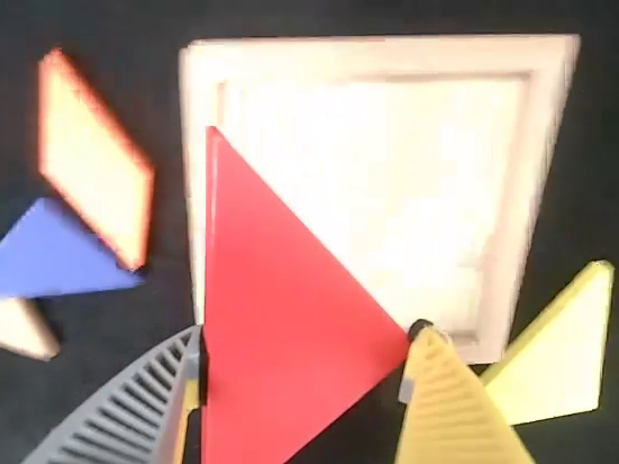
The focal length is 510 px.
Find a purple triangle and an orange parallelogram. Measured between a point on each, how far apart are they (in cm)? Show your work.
Purple triangle: pixel (39, 257), depth ≈ 18.3 cm
Orange parallelogram: pixel (90, 170), depth ≈ 17.9 cm
Difference across the image ≈ 3.6 cm
Depth difference = 18.3 − 17.9 = 0.4 cm
Total distance = √(difference across the image² + depth difference²) = √(3.6² + 0.4²) = 3.6 cm
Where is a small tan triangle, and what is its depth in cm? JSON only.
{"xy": [7, 327], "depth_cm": 19.8}
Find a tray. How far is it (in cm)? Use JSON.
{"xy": [372, 56], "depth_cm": 17.0}
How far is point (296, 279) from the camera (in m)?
0.12
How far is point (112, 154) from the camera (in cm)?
17.7
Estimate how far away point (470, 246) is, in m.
0.20
